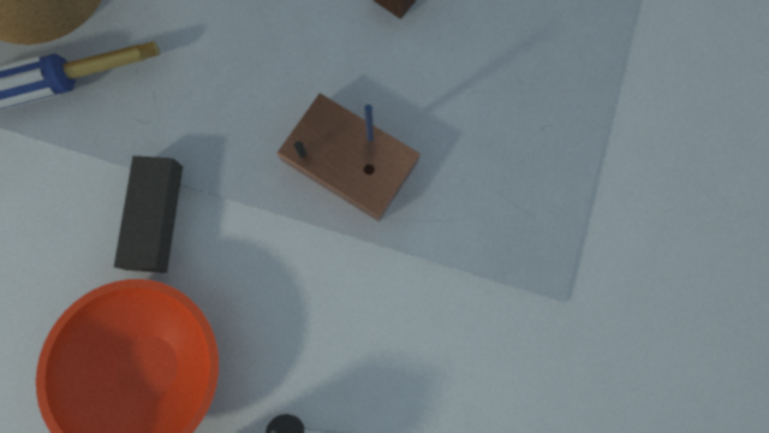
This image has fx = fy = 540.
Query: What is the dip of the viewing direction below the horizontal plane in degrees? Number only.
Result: 78
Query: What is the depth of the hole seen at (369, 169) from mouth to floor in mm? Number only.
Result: 12
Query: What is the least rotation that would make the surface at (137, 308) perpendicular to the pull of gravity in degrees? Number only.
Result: 39
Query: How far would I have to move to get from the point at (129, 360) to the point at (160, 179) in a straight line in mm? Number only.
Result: 104
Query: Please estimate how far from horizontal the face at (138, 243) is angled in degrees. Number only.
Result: 0
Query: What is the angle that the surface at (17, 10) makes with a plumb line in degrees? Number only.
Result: 1
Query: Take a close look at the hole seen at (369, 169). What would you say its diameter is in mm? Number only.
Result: 7
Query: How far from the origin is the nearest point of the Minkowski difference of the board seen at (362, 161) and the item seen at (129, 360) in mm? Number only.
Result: 94
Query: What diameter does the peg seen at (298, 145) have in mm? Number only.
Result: 5
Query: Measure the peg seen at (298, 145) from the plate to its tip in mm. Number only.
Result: 15
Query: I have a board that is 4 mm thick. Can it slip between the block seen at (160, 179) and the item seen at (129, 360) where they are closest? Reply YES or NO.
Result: YES
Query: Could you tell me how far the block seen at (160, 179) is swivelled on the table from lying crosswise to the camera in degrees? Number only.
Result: 86
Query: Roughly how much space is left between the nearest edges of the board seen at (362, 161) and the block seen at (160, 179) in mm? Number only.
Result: 60
